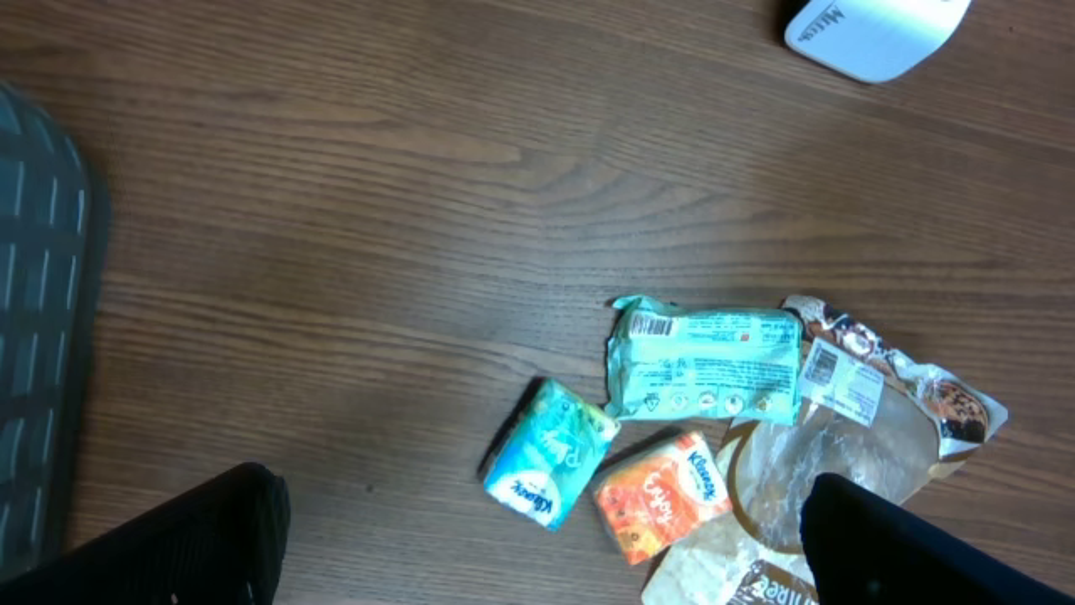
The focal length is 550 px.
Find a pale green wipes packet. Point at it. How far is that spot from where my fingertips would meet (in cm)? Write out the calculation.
Where the fingertips would meet: at (534, 497), depth: about 9.5 cm
Pale green wipes packet: at (702, 363), depth: about 33.1 cm
Forward = object depth - fingertip depth = 33.1 - 9.5 = 23.6 cm
Right of the fingertips: about 10.0 cm
Down from the fingertips: about 0.3 cm
Total distance = sqrt(forward^2 + right^2 + down^2) = sqrt(23.6^2 + 10.0^2 + 0.3^2) = 25.6 cm
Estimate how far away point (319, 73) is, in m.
0.32
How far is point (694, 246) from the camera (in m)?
0.36
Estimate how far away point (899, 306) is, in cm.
38.7
